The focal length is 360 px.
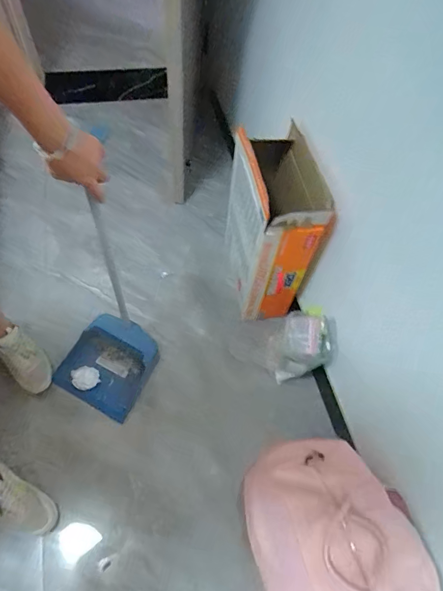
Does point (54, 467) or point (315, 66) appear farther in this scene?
point (54, 467)

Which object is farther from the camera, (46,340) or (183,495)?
(46,340)

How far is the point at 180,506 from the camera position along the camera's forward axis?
37.22 inches

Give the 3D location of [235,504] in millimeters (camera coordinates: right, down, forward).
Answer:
(36, 542, 946)

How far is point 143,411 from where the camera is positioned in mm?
1040

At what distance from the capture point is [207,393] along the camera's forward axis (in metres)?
1.096

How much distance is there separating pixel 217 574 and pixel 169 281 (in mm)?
826

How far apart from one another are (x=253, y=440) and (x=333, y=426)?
0.230 m

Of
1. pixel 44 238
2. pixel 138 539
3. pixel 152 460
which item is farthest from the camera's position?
pixel 44 238

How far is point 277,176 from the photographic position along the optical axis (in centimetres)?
104.4

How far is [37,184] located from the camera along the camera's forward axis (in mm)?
1478

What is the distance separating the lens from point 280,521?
0.798 metres

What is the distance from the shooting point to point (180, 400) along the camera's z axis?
105.5cm

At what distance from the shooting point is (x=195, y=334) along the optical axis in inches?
47.40

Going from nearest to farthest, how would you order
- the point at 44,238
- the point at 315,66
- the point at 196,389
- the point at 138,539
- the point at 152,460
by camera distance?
the point at 315,66, the point at 138,539, the point at 152,460, the point at 196,389, the point at 44,238

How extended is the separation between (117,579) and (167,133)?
4.954 feet

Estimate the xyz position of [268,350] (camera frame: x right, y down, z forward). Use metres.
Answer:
(0.150, 0.175, 1.154)

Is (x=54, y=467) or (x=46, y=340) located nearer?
(x=54, y=467)

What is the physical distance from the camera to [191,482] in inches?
38.39

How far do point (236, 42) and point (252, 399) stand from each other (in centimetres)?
96.9

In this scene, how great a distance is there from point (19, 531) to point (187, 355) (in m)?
0.602

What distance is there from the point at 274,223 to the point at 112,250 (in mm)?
700

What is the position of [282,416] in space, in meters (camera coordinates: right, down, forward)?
(0.177, 0.350, 1.057)
